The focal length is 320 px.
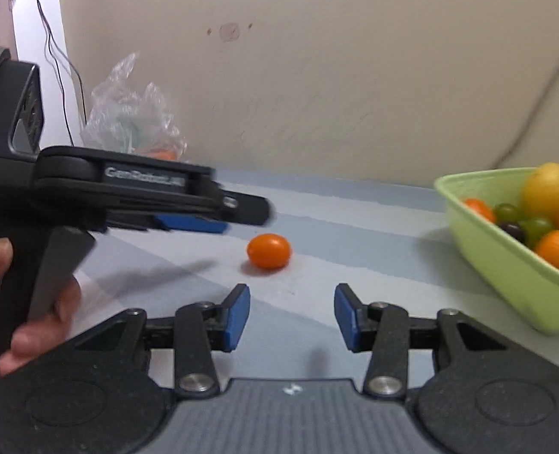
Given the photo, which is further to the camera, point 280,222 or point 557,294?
point 280,222

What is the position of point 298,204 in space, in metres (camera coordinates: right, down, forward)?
(0.023, -0.027, 0.379)

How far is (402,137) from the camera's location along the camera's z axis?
34.5cm

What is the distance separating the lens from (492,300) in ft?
0.605

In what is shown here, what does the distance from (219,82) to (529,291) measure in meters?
0.454

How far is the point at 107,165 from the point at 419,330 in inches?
5.15

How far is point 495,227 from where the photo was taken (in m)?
0.171

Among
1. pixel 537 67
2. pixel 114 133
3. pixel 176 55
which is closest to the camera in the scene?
pixel 537 67

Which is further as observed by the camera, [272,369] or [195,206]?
[272,369]

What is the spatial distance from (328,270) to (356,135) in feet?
0.655

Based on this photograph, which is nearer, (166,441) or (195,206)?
(166,441)

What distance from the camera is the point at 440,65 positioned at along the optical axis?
0.922ft

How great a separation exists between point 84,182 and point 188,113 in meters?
0.422

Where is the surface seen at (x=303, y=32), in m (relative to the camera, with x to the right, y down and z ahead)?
(0.028, -0.239, 0.339)

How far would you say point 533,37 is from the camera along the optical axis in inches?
8.10

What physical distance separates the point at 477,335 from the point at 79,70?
85.7cm

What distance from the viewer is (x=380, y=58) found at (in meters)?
0.312

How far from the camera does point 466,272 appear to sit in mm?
219

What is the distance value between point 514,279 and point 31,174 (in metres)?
0.270

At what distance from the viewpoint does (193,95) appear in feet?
1.539

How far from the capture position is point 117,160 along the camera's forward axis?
0.390 ft

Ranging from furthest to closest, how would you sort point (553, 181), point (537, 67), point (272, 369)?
1. point (537, 67)
2. point (553, 181)
3. point (272, 369)

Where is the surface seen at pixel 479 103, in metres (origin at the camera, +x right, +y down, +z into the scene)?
(0.217, -0.133, 0.278)
